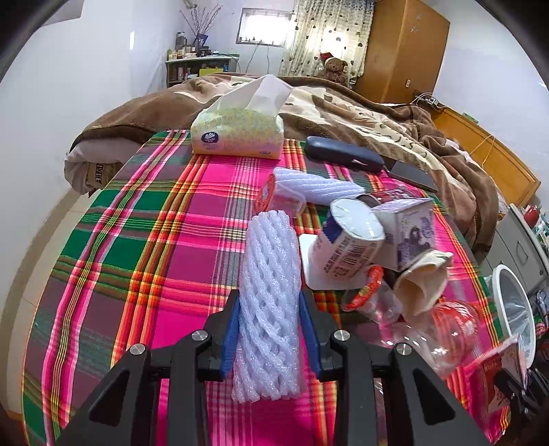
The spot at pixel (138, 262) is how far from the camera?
156 millimetres

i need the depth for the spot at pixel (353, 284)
169 millimetres

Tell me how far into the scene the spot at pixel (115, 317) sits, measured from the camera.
121 millimetres

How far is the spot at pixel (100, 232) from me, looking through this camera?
166 millimetres

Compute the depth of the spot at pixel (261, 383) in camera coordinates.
77 millimetres

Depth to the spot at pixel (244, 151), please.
281 millimetres

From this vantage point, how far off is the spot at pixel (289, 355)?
85 millimetres

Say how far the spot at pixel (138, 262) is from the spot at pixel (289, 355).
145 millimetres

